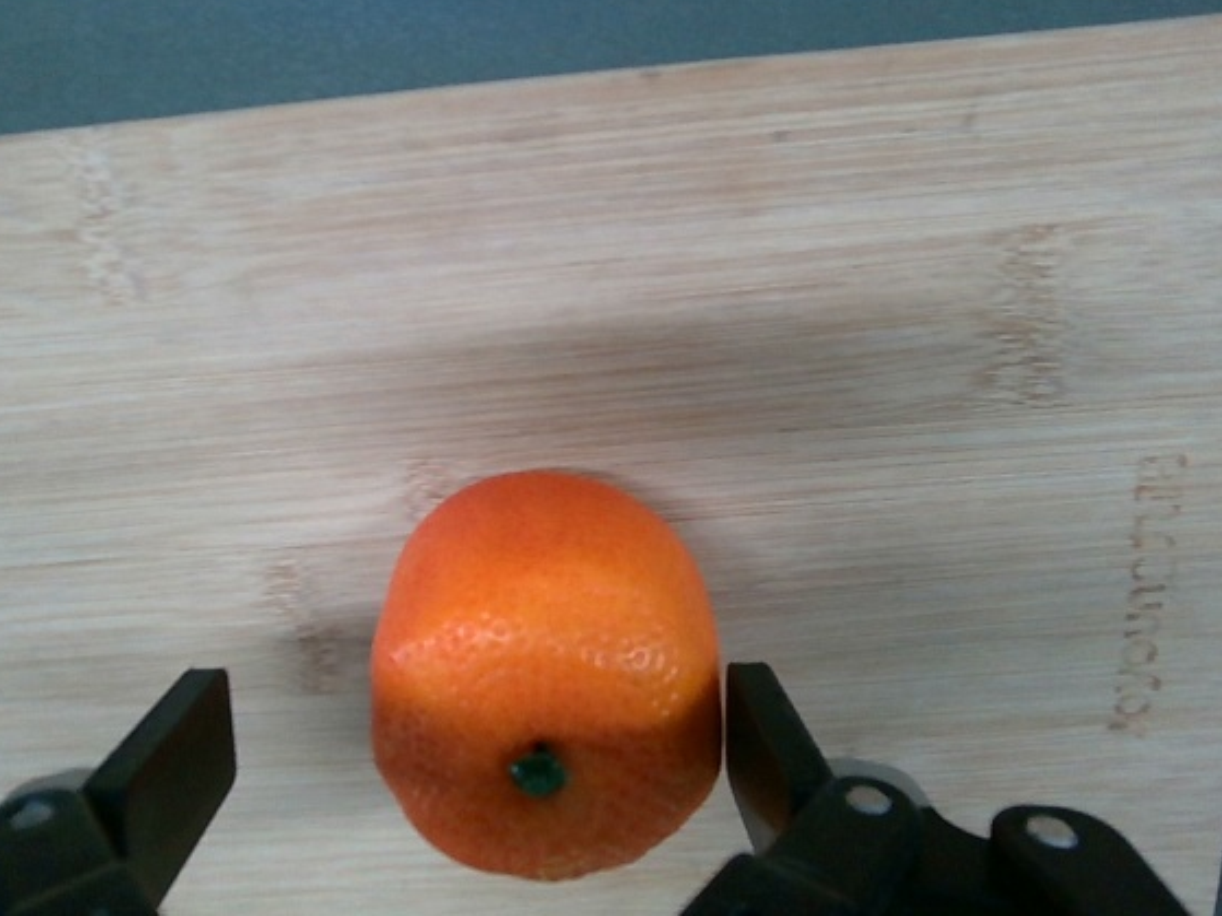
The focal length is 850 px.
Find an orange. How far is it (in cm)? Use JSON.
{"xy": [545, 672], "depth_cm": 13.2}
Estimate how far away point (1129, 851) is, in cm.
9.4
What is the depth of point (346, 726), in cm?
20.0
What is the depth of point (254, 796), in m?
0.21
